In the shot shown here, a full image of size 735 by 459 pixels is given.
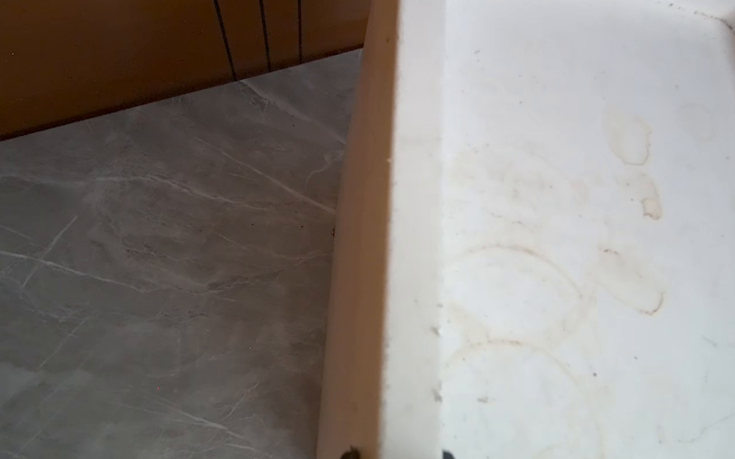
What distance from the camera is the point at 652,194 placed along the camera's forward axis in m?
0.145

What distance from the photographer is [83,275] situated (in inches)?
13.51

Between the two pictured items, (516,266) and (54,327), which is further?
(54,327)

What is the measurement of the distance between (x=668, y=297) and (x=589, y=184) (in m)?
0.049

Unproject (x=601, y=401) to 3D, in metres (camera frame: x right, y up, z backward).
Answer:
(0.077, -0.053, -0.118)

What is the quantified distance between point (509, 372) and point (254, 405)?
0.267 metres

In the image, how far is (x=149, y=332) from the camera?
335 millimetres

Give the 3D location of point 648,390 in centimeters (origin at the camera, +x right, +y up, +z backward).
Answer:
(9.6, -5.2, -12.2)

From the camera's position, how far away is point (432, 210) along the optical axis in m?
0.092

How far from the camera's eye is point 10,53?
1.071 ft

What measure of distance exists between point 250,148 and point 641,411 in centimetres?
36.5

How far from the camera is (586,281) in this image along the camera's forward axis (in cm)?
12.9

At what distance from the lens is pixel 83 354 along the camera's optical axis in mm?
325

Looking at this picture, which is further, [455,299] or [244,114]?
[244,114]

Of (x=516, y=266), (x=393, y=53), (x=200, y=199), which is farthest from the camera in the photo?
(x=200, y=199)

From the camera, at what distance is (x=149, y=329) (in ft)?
1.102

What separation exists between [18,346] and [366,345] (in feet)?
1.175

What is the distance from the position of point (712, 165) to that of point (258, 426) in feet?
1.115

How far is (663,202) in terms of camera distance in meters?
0.145

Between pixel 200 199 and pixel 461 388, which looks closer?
pixel 461 388

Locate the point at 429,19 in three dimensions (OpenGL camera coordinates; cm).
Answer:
(1.7, 5.4, -10.9)

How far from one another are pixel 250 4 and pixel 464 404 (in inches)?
14.82

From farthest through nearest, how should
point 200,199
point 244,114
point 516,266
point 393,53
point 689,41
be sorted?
point 244,114, point 200,199, point 689,41, point 516,266, point 393,53
